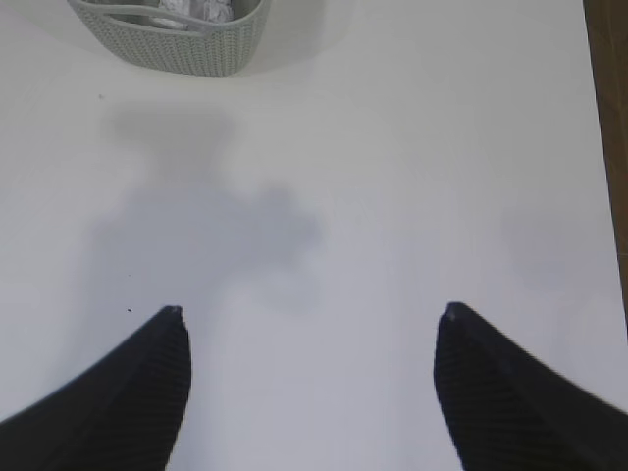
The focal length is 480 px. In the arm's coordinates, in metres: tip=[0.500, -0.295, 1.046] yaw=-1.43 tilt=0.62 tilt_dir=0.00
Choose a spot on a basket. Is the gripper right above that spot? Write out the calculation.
Basket: at (176, 39)
Where the gripper would land: (273, 309)
Error right in the picture ≈ -0.073 m
Error up in the picture ≈ 0.195 m
Picture right, in the arm's axes = (cos(yaw), sin(yaw)) = (cos(-1.43), sin(-1.43)) = (0.140, -0.990)
Picture up, in the arm's axes = (-sin(yaw), cos(yaw)) = (0.990, 0.140)
Move = error right × picture right + error up × picture up = -0.073 × (0.140, -0.990) + 0.195 × (0.990, 0.140) = (0.183, 0.100) m
Target = tip + move = (0.500, -0.295) + (0.183, 0.100) = (0.683, -0.195) m
Length of the move = √(0.183² + 0.100²) = 0.209 m
Lined up (within 0.02 m)? 0.209 ≥ 0.02, so no
